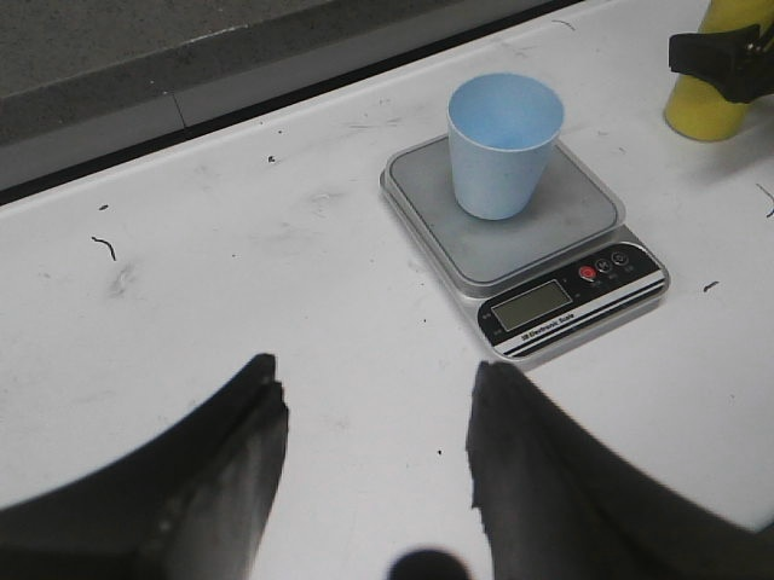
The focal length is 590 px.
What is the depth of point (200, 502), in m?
0.074
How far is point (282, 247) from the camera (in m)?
0.478
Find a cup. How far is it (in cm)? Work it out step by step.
Position in the image: (506, 117)
Endpoints: (505, 73), (505, 218)
Span in pixels = 218 - 73 = 145 px
True span ~ 10.0 cm
Distance from the camera = focal length * true span / span in pixels = 590 * 10.0 / 145 = 40.7 cm
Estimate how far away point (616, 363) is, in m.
0.409
